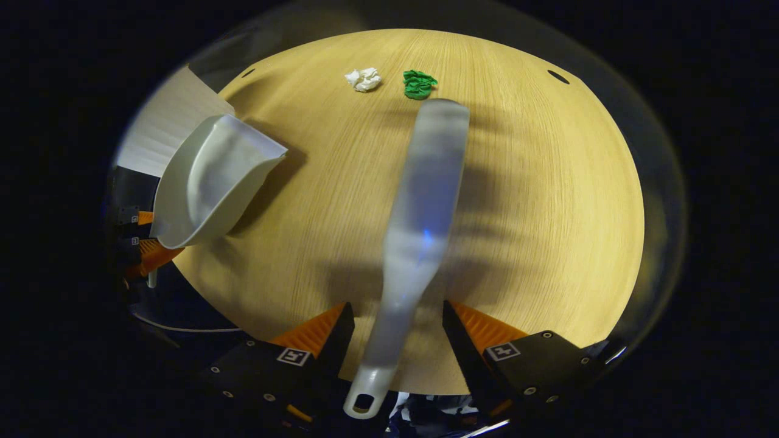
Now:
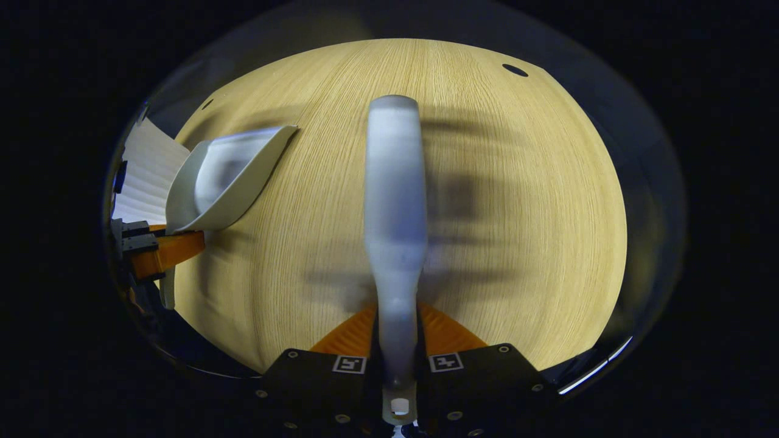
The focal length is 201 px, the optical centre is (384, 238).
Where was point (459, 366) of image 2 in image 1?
on the gripper
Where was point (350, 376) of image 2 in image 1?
on the gripper
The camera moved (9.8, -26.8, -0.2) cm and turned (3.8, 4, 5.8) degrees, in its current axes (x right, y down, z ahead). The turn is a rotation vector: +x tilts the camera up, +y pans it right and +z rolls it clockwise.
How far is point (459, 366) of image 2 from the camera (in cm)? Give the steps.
Match in image 1: it moves with the camera, so can't triangulate
Estimated depth ≈ 6.1 cm
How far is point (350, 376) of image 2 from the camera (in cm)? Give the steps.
Match in image 1: it moves with the camera, so can't triangulate
Estimated depth ≈ 6.0 cm
